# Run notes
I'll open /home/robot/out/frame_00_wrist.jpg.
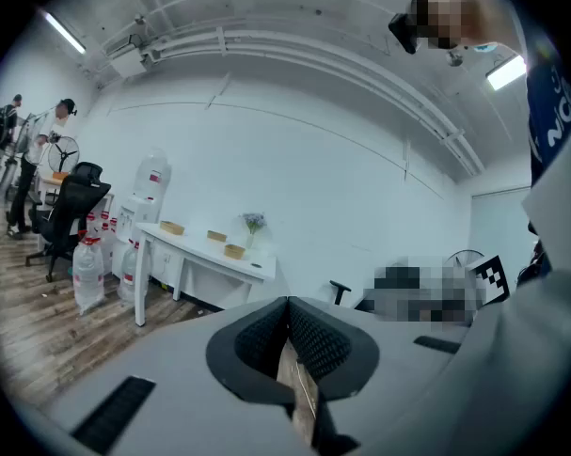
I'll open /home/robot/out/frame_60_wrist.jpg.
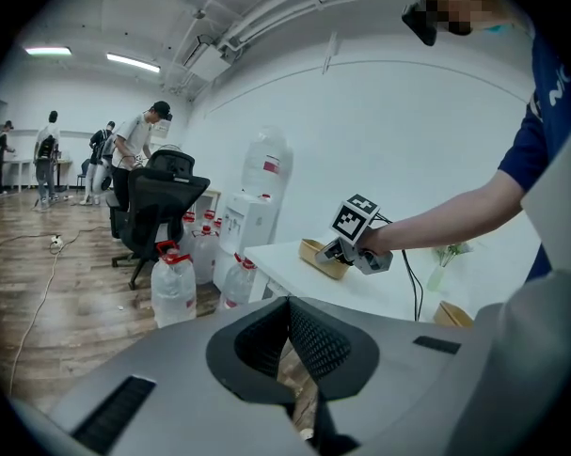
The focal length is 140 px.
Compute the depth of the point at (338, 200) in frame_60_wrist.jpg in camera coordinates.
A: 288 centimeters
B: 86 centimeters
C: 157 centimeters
B: 86 centimeters
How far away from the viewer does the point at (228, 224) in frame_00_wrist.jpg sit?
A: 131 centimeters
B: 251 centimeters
A: 131 centimeters
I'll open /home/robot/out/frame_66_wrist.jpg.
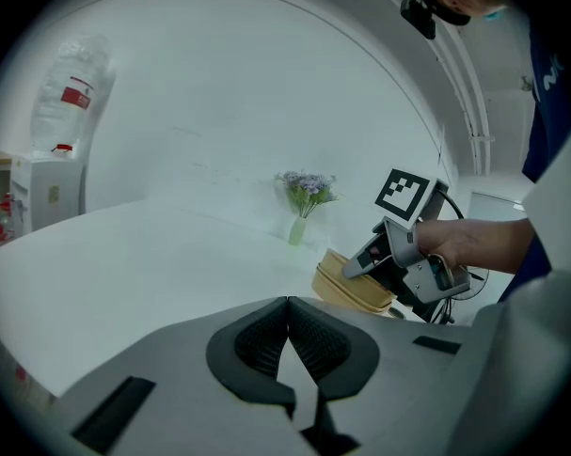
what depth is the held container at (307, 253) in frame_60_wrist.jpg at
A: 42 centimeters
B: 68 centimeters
A: 42 centimeters
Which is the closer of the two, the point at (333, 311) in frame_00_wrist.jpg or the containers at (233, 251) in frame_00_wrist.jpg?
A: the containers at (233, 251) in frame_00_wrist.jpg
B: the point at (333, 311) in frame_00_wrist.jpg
B: the point at (333, 311) in frame_00_wrist.jpg
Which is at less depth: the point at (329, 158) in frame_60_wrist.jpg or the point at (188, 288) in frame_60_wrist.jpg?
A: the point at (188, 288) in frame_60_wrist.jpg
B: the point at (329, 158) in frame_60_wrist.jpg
A: the point at (188, 288) in frame_60_wrist.jpg
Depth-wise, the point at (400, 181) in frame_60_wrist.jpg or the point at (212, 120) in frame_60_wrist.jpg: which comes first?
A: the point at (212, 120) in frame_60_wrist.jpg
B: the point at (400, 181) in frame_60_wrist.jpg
B: the point at (400, 181) in frame_60_wrist.jpg
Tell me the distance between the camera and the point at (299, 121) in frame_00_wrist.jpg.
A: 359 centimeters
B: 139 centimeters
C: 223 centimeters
B: 139 centimeters
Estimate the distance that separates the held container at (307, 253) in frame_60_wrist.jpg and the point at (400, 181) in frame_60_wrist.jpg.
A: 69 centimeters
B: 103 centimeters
A: 69 centimeters
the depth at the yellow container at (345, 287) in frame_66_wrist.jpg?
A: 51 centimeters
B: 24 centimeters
B: 24 centimeters
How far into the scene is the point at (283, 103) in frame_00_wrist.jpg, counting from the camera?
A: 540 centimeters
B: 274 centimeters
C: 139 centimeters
C: 139 centimeters
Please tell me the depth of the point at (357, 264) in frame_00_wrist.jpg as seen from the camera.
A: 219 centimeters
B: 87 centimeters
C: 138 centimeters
C: 138 centimeters
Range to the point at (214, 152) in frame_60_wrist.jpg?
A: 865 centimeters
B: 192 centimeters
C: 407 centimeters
B: 192 centimeters
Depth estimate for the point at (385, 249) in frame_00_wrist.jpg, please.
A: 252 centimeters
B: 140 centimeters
B: 140 centimeters
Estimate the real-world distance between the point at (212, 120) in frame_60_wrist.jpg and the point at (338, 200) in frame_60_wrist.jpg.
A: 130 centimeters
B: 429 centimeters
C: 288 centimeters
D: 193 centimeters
C: 288 centimeters
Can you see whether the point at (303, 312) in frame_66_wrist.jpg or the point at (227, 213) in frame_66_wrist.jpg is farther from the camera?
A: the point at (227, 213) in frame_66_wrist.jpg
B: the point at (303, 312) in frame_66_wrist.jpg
A: the point at (227, 213) in frame_66_wrist.jpg
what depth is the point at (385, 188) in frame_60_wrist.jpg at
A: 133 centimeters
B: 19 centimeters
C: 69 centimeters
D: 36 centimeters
C: 69 centimeters
